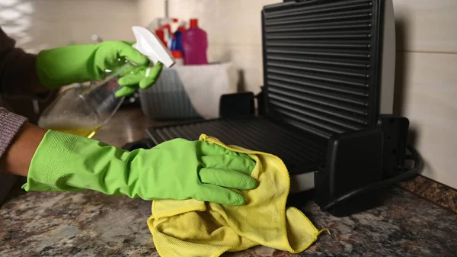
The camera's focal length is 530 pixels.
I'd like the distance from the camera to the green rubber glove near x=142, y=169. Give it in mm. roughly 625 millimeters
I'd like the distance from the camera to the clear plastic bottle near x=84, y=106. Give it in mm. roughly 995 millimeters
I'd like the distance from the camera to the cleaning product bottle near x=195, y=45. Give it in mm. roughly 1151 millimeters
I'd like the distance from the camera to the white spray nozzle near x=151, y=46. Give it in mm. roughly 836 millimeters
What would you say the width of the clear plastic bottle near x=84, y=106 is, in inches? roughly 3.6 inches
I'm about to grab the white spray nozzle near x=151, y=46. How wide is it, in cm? roughly 3.3 centimeters
